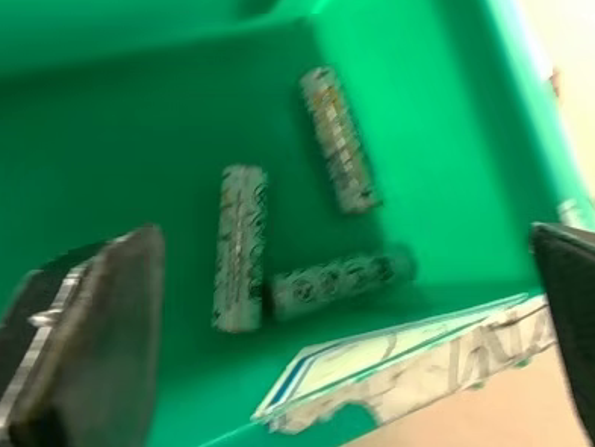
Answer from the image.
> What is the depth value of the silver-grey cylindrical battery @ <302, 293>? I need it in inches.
7.2 inches
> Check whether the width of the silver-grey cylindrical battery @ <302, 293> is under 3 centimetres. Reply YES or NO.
YES
